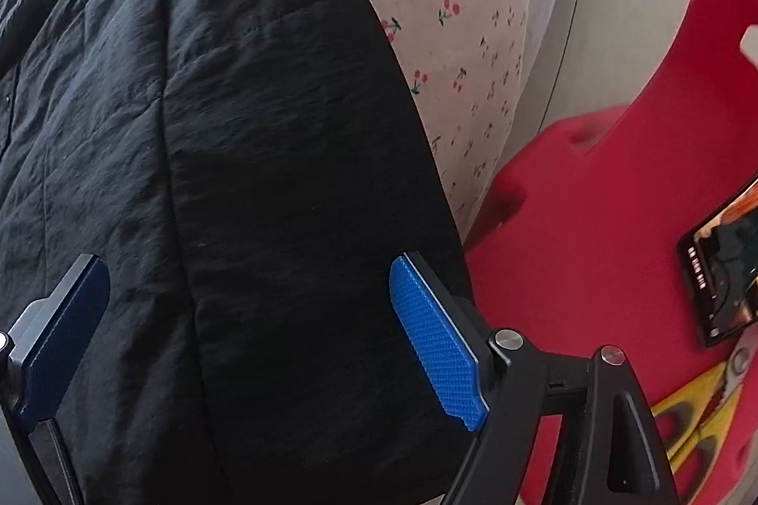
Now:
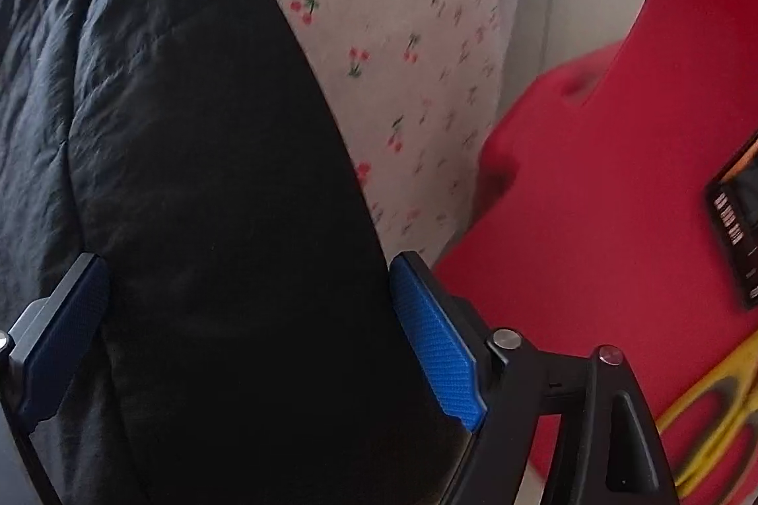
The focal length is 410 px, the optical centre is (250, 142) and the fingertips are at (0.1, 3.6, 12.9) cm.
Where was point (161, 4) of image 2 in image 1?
out of view
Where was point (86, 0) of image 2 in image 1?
out of view
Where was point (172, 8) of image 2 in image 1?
out of view
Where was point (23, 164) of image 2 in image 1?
[88, 115]
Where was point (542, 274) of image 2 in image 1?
[535, 291]
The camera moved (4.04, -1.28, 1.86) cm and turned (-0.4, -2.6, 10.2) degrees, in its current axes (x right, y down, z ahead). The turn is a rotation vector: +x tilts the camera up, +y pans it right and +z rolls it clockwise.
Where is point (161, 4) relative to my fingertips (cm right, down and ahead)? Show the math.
Match in image 1: out of view, so can't triangulate
Depth ~ 14.5 cm
Right of the camera ~ -3.4 cm
Down from the camera ~ -5.2 cm
From the fingertips = (right, down, depth) - fingertips = (-3.4, -5.2, 14.5) - (0.1, 3.6, 12.9) = (-3.5, -8.8, 1.6) cm
Between the fingers? no
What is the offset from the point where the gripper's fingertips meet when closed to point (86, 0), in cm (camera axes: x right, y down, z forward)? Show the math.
Match in image 1: out of view, so can't triangulate
Depth ~ 21.2 cm
Right of the camera ~ -9.5 cm
Down from the camera ~ -8.2 cm
From the fingertips = (right, down, depth) - fingertips = (-9.5, -8.2, 21.2) - (0.1, 3.6, 12.9) = (-9.6, -11.8, 8.3) cm
Between the fingers? no
